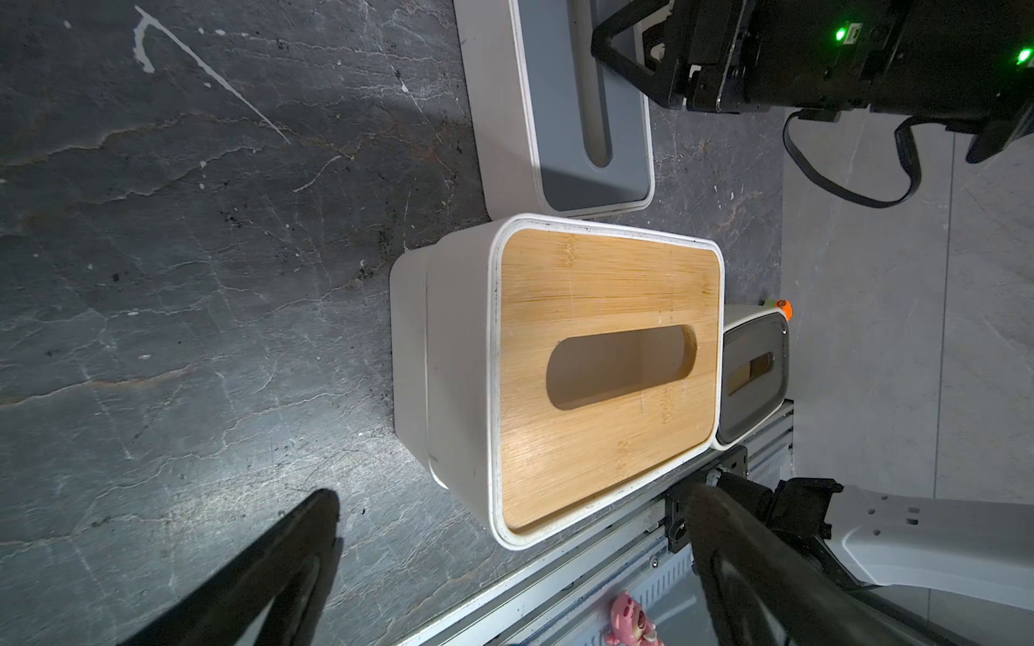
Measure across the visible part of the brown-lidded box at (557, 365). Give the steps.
True span ~ 12.1 cm
Endpoints: (557, 218), (557, 532)
Span in the image = 532 - 218 = 314 px
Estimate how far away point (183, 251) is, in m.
0.167
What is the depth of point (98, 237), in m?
0.151
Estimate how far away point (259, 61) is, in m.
0.180
